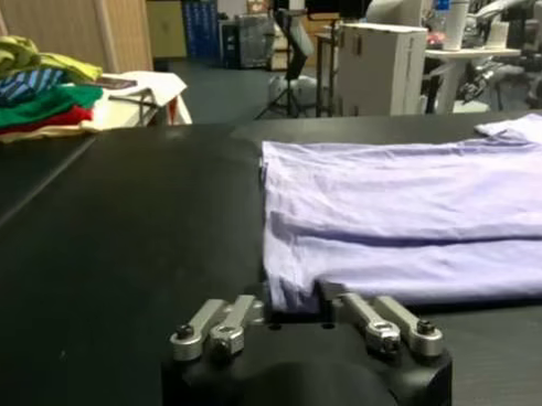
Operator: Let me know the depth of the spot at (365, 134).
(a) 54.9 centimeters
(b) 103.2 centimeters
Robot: a
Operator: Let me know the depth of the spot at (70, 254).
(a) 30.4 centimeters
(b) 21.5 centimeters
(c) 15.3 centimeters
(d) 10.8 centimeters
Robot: a
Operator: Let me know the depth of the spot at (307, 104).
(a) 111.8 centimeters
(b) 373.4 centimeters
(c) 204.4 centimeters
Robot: b
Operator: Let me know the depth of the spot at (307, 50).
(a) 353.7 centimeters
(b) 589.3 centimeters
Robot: a
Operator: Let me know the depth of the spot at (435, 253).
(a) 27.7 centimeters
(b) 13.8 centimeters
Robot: a
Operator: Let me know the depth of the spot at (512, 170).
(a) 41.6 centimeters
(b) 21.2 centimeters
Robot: a
